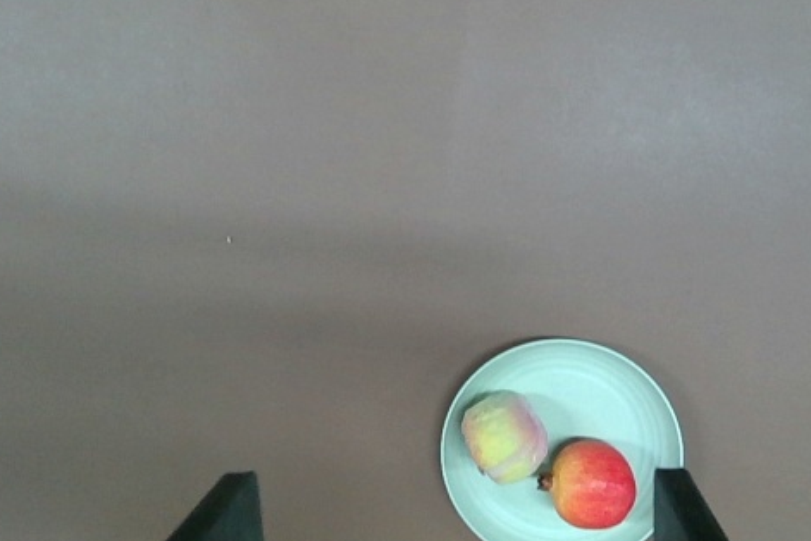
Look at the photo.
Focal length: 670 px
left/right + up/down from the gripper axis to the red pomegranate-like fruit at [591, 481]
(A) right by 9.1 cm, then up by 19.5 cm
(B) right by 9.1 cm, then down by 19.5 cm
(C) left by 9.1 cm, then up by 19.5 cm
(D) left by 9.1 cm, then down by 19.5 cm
B
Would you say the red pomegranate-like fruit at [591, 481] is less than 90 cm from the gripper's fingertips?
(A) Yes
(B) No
A
